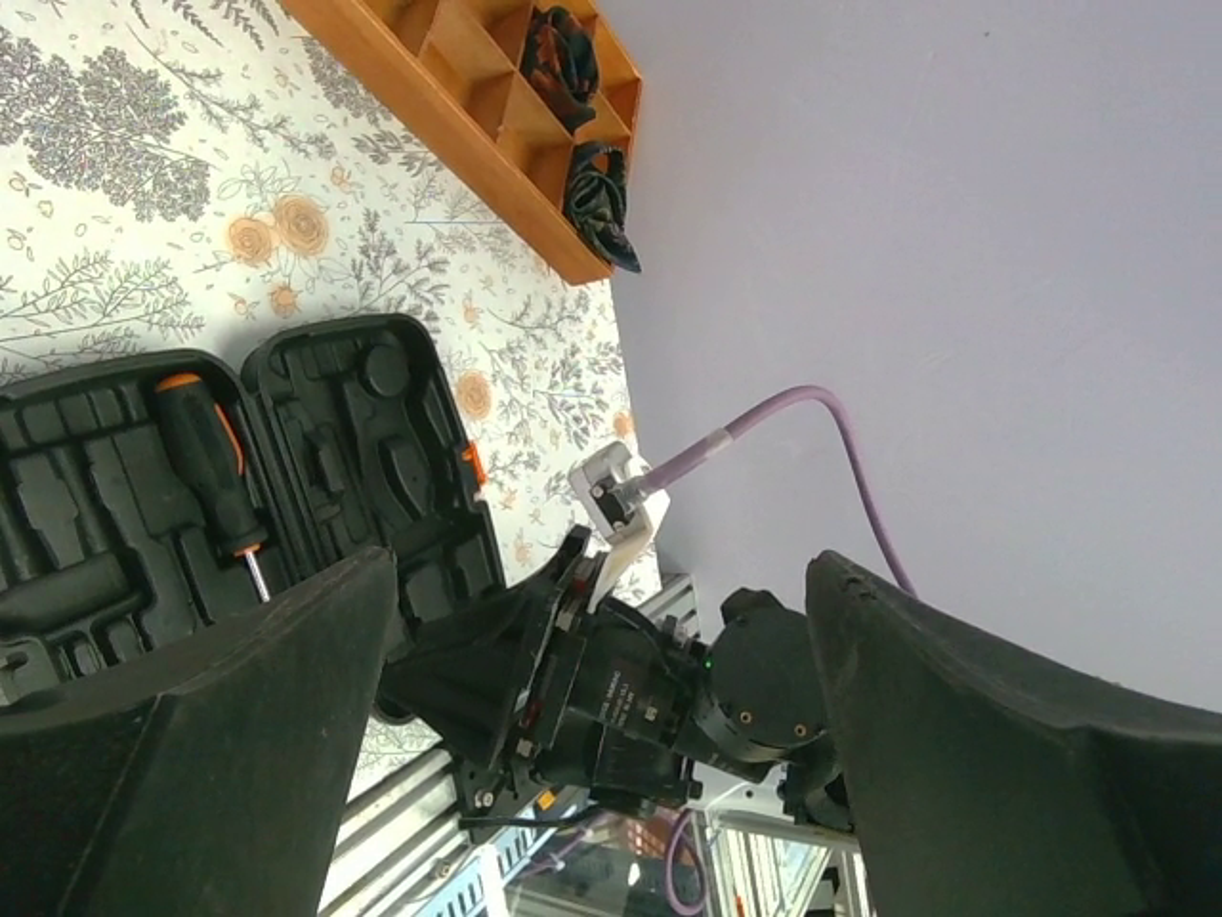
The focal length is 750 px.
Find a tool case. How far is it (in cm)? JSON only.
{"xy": [363, 459], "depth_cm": 48.3}
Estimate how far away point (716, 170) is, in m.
0.76
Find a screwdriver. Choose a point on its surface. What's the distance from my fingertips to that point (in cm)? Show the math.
Where the fingertips would meet: pixel (597, 561), depth ~ 14.9 cm
Screwdriver: pixel (205, 449), depth ~ 37.9 cm
Forward = object depth - fingertip depth = 37.9 - 14.9 = 23.0 cm
Right of the fingertips ~ -20.8 cm
Down from the fingertips ~ -2.8 cm
Straight-line distance = sqrt(forward**2 + right**2 + down**2) = sqrt(23.0**2 + (-20.8)**2 + (-2.8)**2) = 31.1 cm
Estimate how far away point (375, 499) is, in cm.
49.3
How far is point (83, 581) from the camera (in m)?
0.34
